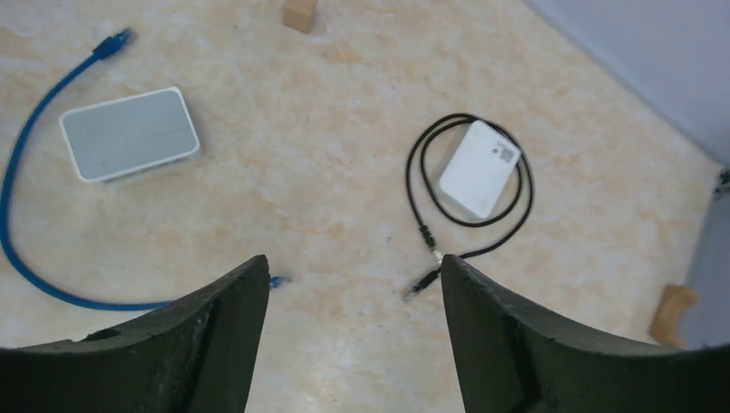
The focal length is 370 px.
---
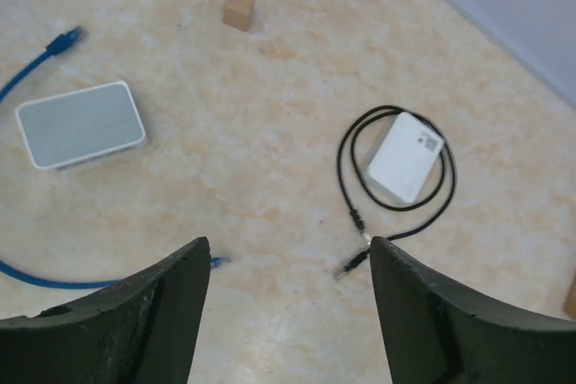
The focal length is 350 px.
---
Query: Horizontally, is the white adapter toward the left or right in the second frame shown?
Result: Right
